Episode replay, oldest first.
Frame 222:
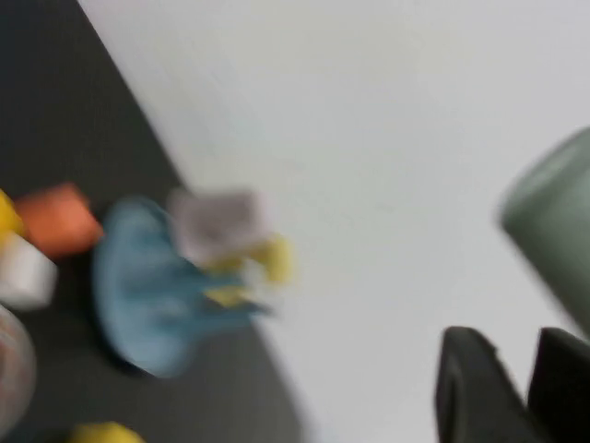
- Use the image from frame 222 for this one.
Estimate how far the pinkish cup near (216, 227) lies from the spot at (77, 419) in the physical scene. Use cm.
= 20.3
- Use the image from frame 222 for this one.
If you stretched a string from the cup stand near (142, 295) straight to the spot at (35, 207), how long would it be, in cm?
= 14.1
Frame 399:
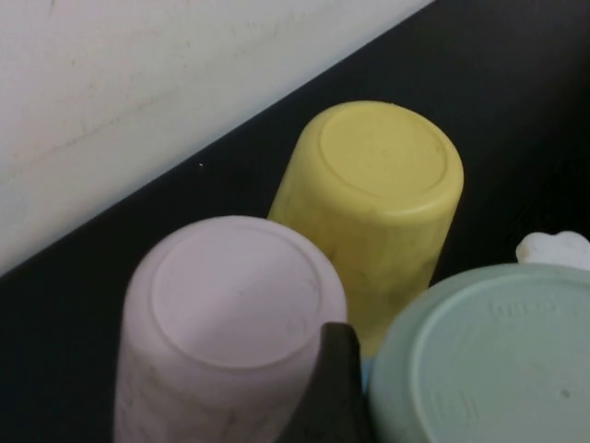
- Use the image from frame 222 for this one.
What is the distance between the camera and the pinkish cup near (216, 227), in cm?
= 53.9
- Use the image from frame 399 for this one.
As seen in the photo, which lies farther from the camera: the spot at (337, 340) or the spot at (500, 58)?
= spot at (500, 58)
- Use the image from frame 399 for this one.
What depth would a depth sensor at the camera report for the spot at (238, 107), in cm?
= 36.3
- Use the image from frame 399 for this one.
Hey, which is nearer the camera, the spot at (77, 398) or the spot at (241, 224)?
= spot at (241, 224)
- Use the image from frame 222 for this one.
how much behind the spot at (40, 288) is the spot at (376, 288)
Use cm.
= 39.2
